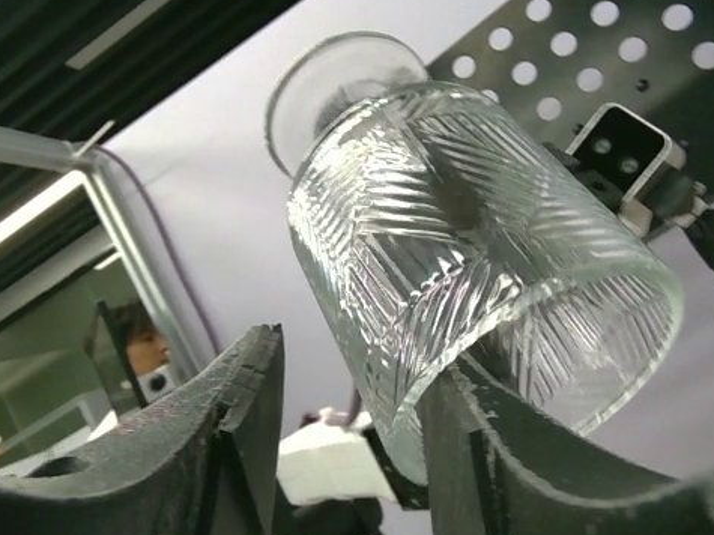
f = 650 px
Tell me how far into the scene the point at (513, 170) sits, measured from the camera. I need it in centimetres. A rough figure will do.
~14 cm
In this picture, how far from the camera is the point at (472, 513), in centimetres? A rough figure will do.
~8 cm
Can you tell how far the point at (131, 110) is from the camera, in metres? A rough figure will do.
~2.65 m
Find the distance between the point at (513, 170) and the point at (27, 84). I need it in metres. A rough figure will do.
~2.45 m
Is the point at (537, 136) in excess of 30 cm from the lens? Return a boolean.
true
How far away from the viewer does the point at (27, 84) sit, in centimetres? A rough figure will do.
~221 cm
